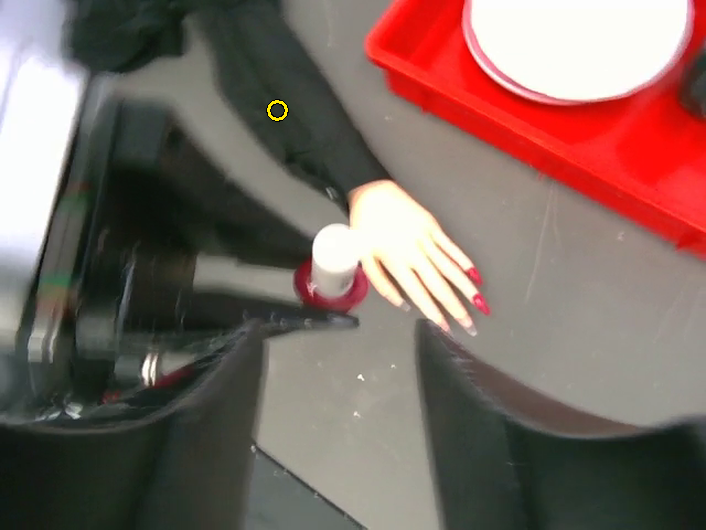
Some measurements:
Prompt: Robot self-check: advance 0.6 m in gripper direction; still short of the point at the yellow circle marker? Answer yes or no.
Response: No

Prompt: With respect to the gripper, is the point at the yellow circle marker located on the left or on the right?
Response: Left

